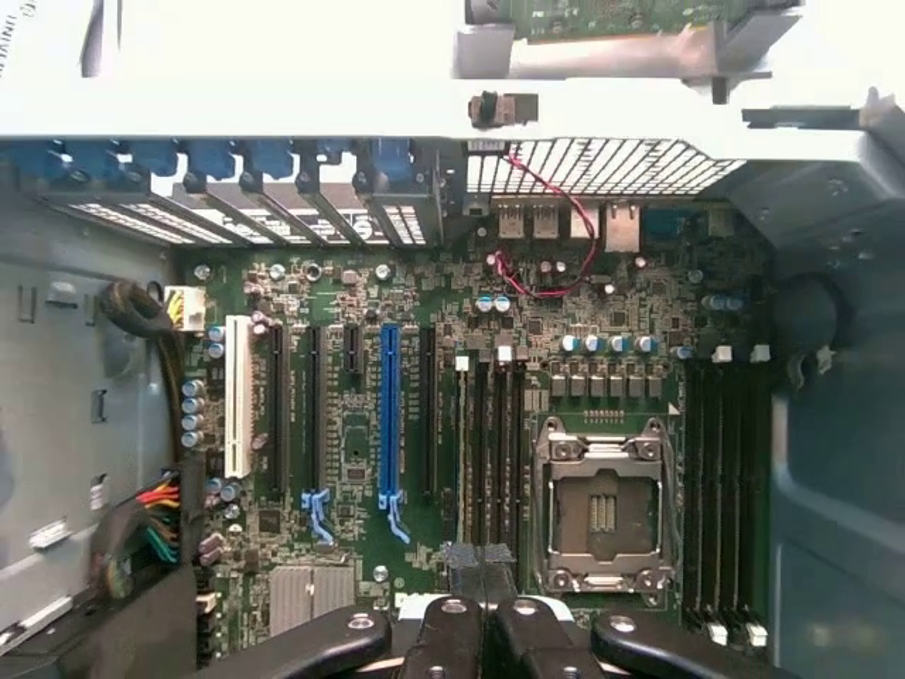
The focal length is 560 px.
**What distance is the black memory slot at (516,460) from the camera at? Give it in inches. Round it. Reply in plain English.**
Looks like 12 inches.

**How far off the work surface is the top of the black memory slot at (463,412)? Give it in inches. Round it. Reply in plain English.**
Its top is 1 inch up.

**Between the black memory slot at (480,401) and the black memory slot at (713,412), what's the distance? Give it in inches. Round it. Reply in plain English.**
Approximately 5 inches.

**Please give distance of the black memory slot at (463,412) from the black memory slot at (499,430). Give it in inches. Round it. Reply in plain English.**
1 inch

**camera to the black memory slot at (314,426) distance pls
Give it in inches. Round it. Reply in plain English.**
The depth is 12 inches.

